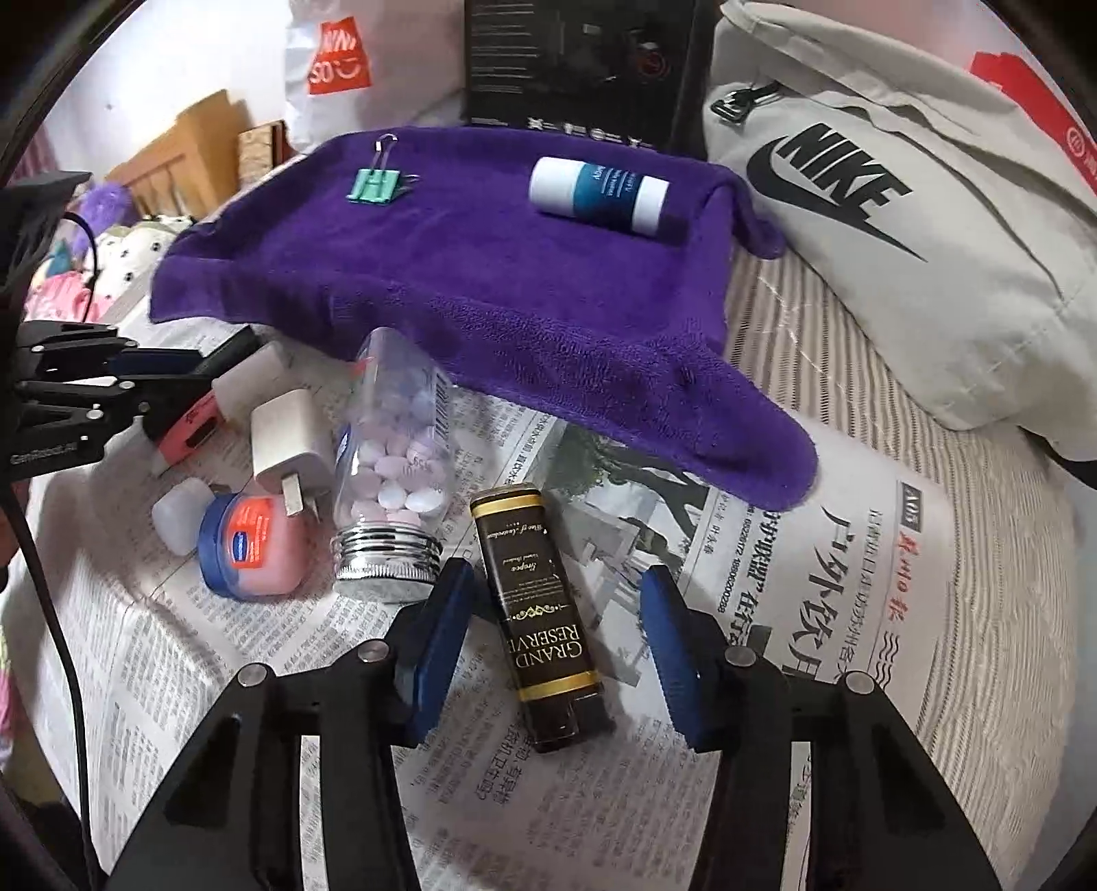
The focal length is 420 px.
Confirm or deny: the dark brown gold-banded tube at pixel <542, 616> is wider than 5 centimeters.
no
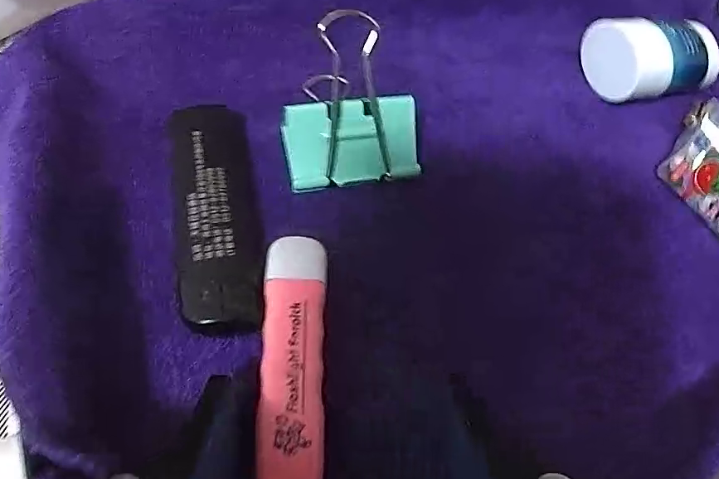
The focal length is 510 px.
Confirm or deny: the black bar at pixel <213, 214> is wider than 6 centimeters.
no
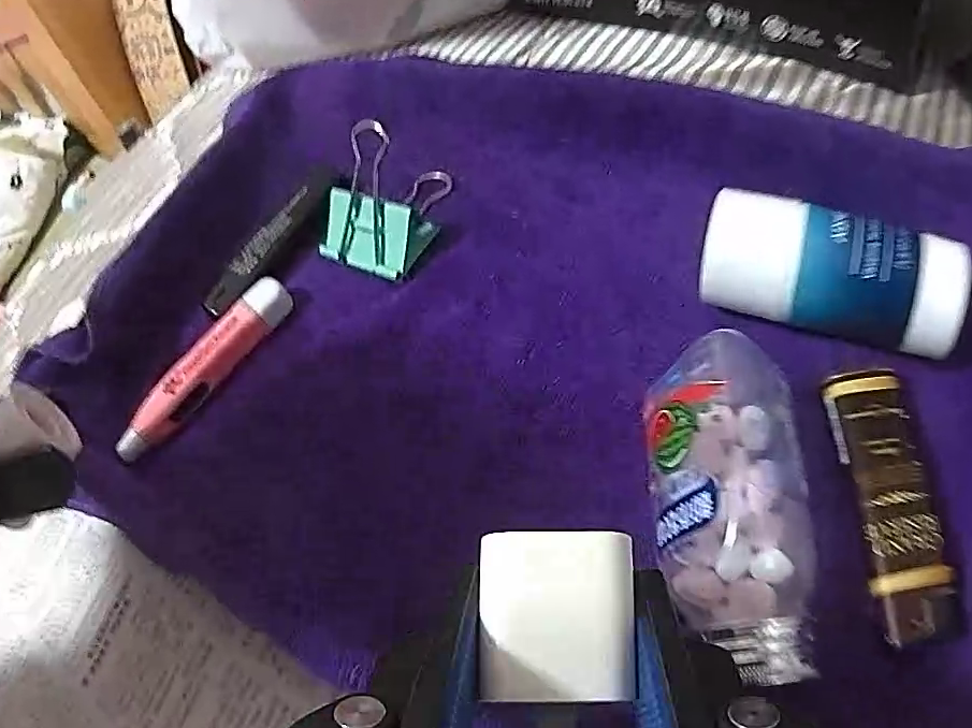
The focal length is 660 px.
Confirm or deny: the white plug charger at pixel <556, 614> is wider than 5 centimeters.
no
